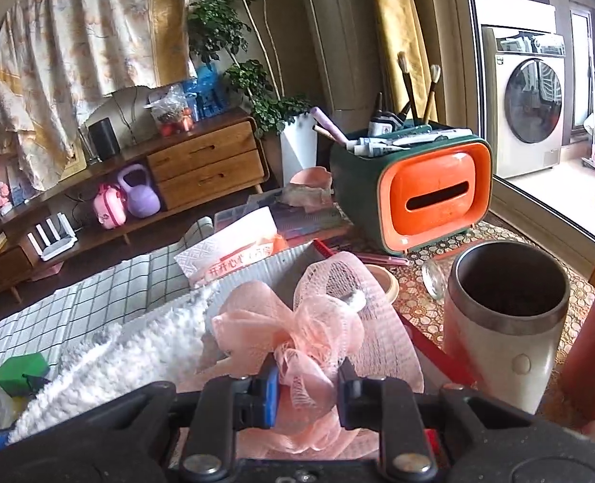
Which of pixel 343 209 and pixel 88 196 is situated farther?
pixel 88 196

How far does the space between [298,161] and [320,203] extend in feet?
4.03

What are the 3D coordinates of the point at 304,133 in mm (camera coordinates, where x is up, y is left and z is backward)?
(507, -32, -1615)

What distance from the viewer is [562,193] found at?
4.655 feet

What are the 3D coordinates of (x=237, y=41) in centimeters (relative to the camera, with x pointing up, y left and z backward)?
(90.3, 27.2, -140.5)

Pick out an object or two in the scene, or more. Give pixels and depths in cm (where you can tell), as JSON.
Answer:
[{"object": "pale pink mesh bath pouf", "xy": [312, 330]}, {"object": "wooden sideboard", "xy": [202, 168], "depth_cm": 153.2}]

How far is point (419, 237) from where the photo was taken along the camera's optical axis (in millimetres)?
421

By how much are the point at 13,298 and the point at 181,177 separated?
126.4cm

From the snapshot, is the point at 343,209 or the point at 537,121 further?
the point at 537,121

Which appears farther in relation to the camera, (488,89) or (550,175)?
(550,175)

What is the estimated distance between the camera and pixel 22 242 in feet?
4.67

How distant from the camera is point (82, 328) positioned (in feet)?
1.50

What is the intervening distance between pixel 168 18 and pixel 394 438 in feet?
5.99

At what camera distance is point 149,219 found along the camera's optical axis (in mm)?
1569

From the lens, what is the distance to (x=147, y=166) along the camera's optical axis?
4.878ft

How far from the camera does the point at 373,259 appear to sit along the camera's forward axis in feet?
1.44

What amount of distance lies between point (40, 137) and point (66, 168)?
231mm

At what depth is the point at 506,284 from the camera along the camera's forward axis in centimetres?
22.9
